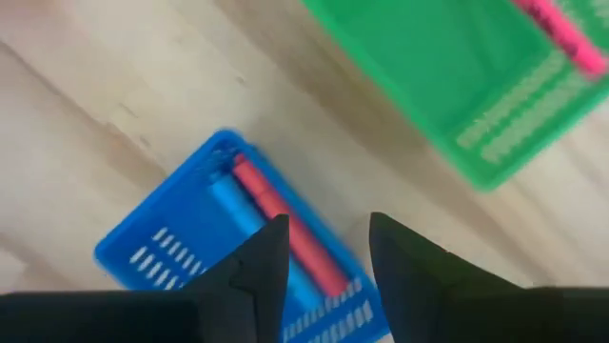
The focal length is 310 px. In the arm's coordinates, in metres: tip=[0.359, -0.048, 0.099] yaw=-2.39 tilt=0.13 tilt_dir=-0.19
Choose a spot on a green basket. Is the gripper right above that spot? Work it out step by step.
Green basket: pixel (447, 86)
Where the gripper would land: (328, 159)
Error right in the image ≈ 0.075 m
Error up in the image ≈ 0.050 m
Image right, in the arm's axes = (cos(yaw), sin(yaw)) = (cos(-2.39), sin(-2.39)) = (-0.731, -0.683)
Image up, in the arm's axes = (-sin(yaw), cos(yaw)) = (0.683, -0.731)
Move = error right × image right + error up × image up = 0.075 × (-0.731, -0.683) + 0.050 × (0.683, -0.731) = (-0.021, -0.088) m
Target = tip + move = (0.359, -0.048) + (-0.021, -0.088) = (0.338, -0.136) m
Length of the move = √((-0.021)² + (-0.088)²) = 0.090 m
Lined up (within 0.02 m)? 0.090 ≥ 0.02, so no
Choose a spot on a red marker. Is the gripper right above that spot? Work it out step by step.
Red marker: pixel (305, 245)
Where the gripper would land: (328, 159)
Error right in the image ≈ -0.014 m
Error up in the image ≈ -0.058 m
Image right, in the arm's axes = (cos(yaw), sin(yaw)) = (cos(-2.39), sin(-2.39)) = (-0.731, -0.683)
Image up, in the arm's axes = (-sin(yaw), cos(yaw)) = (0.683, -0.731)
Move = error right × image right + error up × image up = -0.014 × (-0.731, -0.683) + (-0.058) × (0.683, -0.731) = (-0.029, 0.052) m
Target = tip + move = (0.359, -0.048) + (-0.029, 0.052) = (0.330, 0.004) m
Length of the move = √((-0.029)² + 0.052²) = 0.060 m
Lined up (within 0.02 m)? 0.060 ≥ 0.02, so no
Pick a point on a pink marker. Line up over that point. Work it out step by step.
Pink marker: pixel (561, 34)
Where the gripper would land: (328, 159)
Error right in the image ≈ 0.113 m
Error up in the image ≈ 0.074 m
Image right, in the arm's axes = (cos(yaw), sin(yaw)) = (cos(-2.39), sin(-2.39)) = (-0.731, -0.683)
Image up, in the arm's axes = (-sin(yaw), cos(yaw)) = (0.683, -0.731)
Move = error right × image right + error up × image up = 0.113 × (-0.731, -0.683) + 0.074 × (0.683, -0.731) = (-0.032, -0.131) m
Target = tip + move = (0.359, -0.048) + (-0.032, -0.131) = (0.327, -0.179) m
Length of the move = √((-0.032)² + (-0.131)²) = 0.135 m
Lined up to begin with (within 0.02 m)? 0.135 ≥ 0.02, so no
